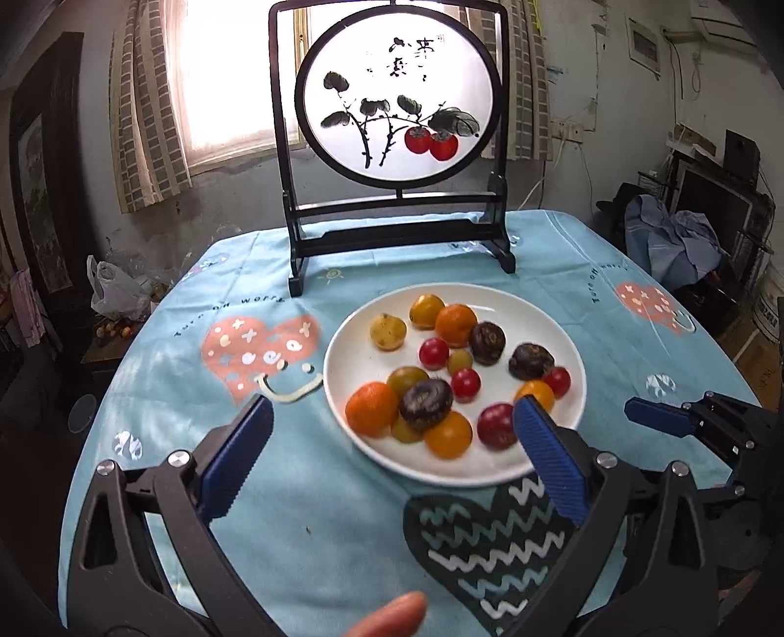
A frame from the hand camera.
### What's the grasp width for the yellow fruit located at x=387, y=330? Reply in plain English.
Around 38 mm across.

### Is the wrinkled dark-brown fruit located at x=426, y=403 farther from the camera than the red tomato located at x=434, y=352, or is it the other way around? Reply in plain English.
The red tomato, it's more distant.

